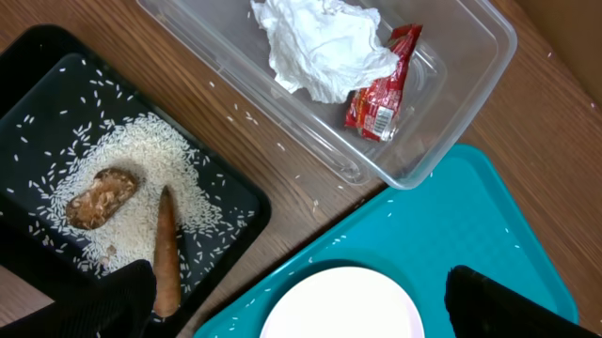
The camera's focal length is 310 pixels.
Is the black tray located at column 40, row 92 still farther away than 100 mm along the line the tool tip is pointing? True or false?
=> true
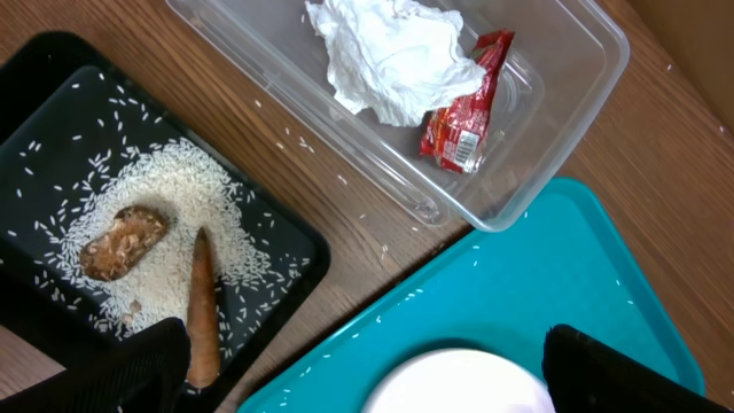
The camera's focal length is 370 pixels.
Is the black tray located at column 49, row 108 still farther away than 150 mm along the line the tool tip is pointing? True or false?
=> true
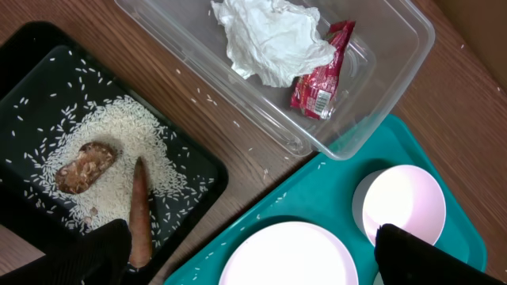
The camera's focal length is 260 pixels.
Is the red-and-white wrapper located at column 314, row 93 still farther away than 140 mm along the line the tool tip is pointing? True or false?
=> true
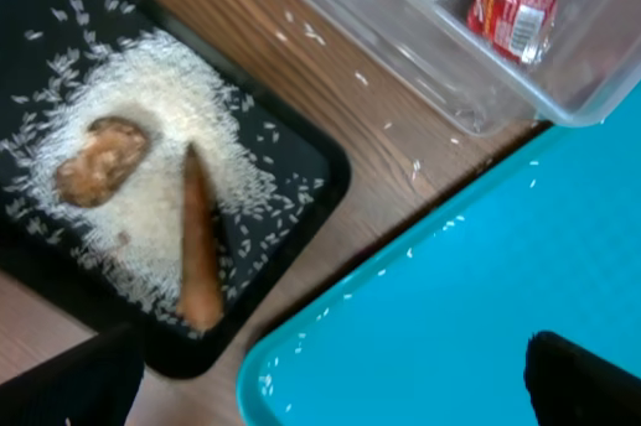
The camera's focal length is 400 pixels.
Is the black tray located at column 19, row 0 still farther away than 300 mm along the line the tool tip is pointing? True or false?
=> false
